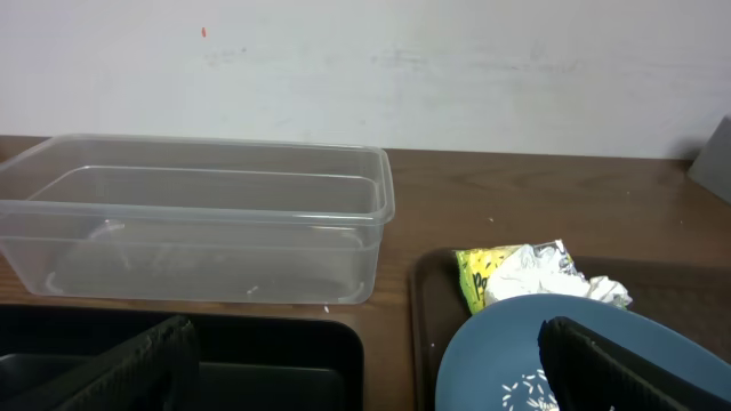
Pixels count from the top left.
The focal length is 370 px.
Expressed in the hand's own frame, the displacement to the large blue bowl at (491, 360) is nine centimetres right, fourteen centimetres down and eleven centimetres forward.
